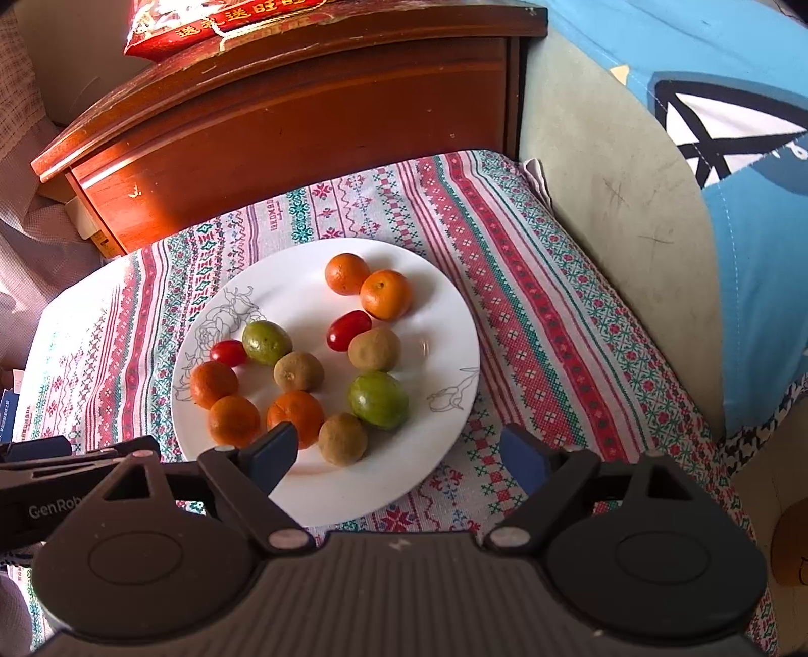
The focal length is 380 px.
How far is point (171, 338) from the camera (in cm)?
26.3
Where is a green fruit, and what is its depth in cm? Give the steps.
Pixel: (377, 397)
Edge pixels: (351, 385), (407, 413)
Span in the image = sqrt((407 - 351)**2 + (413 - 385)**2) = 63 px
Physical span ~ 3.3 cm
Distance = focal length * physical span / span in the image = 380 * 3.3 / 63 = 19.9 cm
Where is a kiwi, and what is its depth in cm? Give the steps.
Pixel: (298, 370)
Edge pixels: (298, 351), (299, 389)
Span in the image = sqrt((299 - 298)**2 + (389 - 351)**2) = 38 px
Physical span ~ 2.2 cm
Distance = focal length * physical span / span in the image = 380 * 2.2 / 38 = 22.0 cm
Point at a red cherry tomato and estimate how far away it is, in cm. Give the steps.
Pixel: (354, 322)
Edge pixels: (329, 346), (365, 312)
Span in the image = sqrt((365 - 329)**2 + (346 - 312)**2) = 50 px
Physical span ~ 3.0 cm
Distance = focal length * physical span / span in the image = 380 * 3.0 / 50 = 22.8 cm
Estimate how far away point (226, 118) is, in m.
0.253
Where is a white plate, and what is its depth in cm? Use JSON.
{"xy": [284, 288], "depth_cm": 26.9}
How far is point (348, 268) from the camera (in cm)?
24.1
